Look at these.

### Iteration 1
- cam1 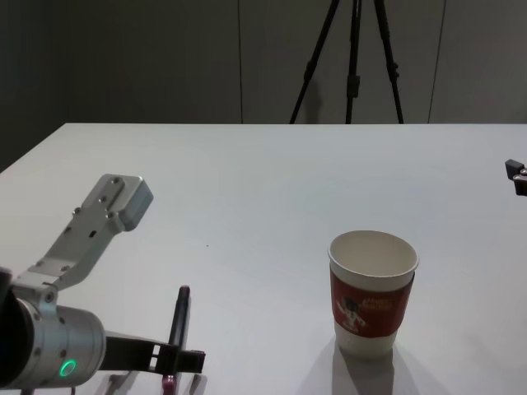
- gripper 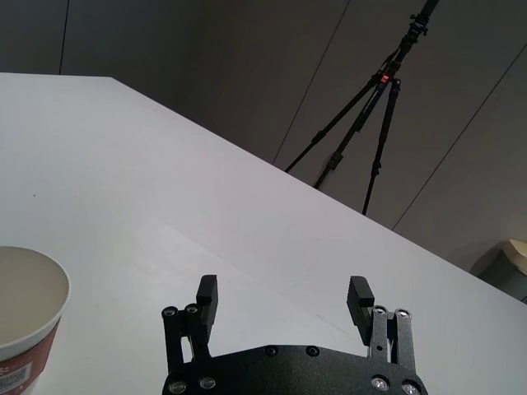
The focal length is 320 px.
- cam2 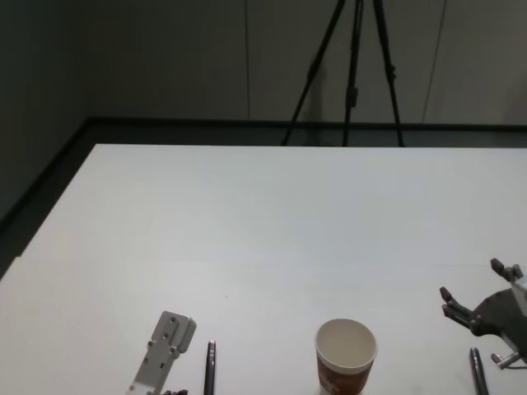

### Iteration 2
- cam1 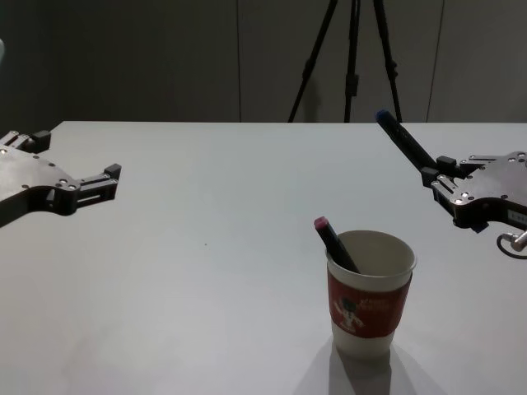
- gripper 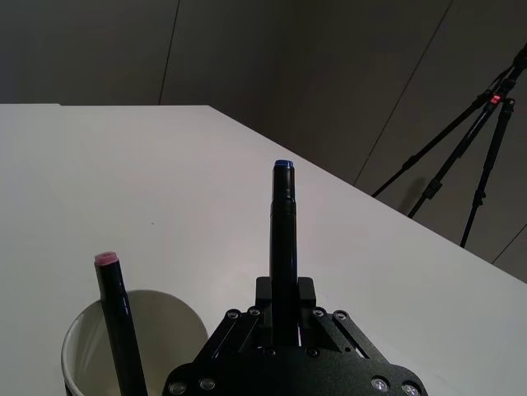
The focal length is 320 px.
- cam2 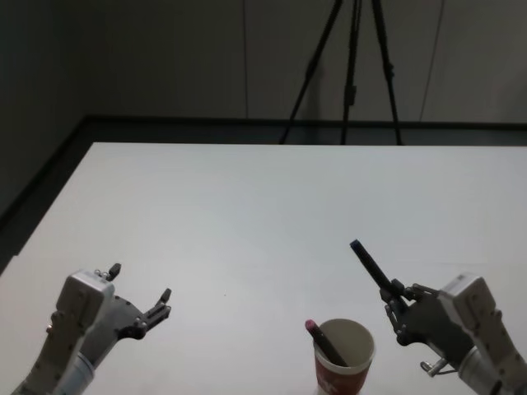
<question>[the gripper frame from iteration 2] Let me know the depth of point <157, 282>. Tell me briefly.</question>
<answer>The distance from the camera to point <157, 282> is 0.378 m.</answer>
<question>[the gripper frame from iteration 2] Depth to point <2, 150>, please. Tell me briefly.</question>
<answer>Measured from the camera, point <2, 150> is 0.476 m away.</answer>
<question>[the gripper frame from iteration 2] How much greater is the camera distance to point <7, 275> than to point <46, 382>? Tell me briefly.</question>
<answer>The depth of point <7, 275> exceeds that of point <46, 382> by 0.062 m.</answer>
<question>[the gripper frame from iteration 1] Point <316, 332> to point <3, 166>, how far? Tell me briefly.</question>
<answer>The vector from point <316, 332> to point <3, 166> has a length of 0.507 m.</answer>
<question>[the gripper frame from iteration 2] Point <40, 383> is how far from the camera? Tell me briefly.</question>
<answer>From the lens, point <40, 383> is about 0.270 m away.</answer>
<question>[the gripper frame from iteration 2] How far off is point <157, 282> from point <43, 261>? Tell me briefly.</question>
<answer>A straight line from point <43, 261> to point <157, 282> would be 0.125 m long.</answer>
